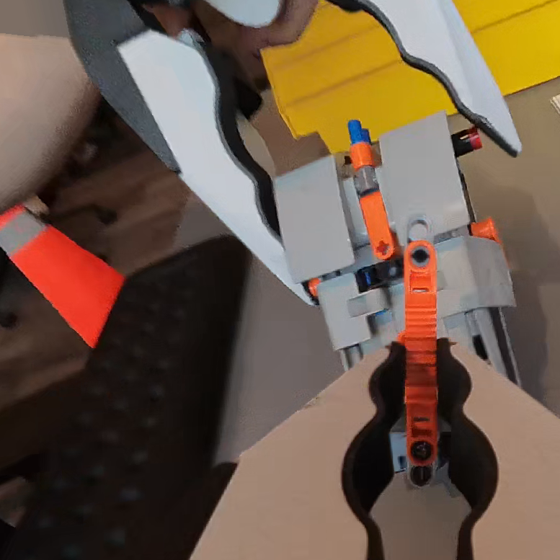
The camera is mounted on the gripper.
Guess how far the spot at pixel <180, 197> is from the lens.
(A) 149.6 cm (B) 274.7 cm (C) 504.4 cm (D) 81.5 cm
B

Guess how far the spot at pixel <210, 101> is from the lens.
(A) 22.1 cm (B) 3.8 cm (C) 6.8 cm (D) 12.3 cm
A

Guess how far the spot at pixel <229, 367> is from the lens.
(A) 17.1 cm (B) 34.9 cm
B

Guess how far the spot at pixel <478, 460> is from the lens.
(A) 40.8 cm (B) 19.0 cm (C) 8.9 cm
C

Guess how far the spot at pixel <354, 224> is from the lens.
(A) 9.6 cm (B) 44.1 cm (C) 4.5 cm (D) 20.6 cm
D

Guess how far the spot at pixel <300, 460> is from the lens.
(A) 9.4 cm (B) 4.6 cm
A

